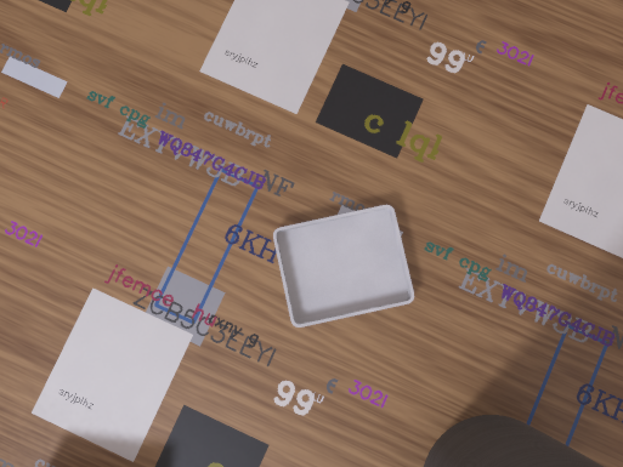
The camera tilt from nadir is 5°.
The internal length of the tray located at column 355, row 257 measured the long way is 7.6 cm.
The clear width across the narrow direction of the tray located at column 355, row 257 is 6.1 cm.
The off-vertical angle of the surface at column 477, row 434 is 2°.
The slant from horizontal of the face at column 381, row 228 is 0°.
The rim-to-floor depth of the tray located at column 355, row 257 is 0.9 cm.
